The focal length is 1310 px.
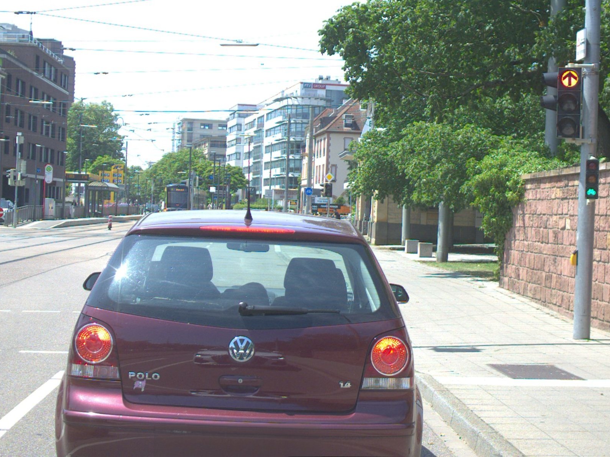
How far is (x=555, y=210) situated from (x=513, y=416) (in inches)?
451

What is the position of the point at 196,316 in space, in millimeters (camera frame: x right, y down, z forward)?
(-478, 388, 5776)

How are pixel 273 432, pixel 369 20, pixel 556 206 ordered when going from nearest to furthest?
1. pixel 273 432
2. pixel 556 206
3. pixel 369 20

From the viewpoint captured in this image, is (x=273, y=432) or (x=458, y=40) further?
(x=458, y=40)

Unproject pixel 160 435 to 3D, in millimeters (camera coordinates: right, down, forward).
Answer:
(-581, 829, 5257)

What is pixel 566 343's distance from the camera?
15094mm

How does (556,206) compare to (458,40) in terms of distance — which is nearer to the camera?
(556,206)

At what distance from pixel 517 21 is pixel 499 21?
731 millimetres

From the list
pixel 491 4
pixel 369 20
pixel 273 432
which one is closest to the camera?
pixel 273 432

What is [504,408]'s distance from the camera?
9.61 metres

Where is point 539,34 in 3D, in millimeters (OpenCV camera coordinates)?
(4843, -3990, 27091)

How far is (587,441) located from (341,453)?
3.37m

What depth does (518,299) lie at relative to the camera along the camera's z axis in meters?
21.1

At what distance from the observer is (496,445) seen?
810cm

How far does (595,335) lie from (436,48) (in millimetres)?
13000

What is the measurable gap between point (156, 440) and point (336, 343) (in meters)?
0.85

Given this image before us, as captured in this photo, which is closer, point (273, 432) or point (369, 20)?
point (273, 432)

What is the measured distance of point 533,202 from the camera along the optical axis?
71.9 ft

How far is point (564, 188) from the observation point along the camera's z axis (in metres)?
19.8

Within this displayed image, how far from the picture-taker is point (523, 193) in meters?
21.9

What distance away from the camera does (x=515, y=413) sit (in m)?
9.39

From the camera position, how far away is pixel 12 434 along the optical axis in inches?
323

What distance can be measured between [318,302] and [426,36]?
21386 mm
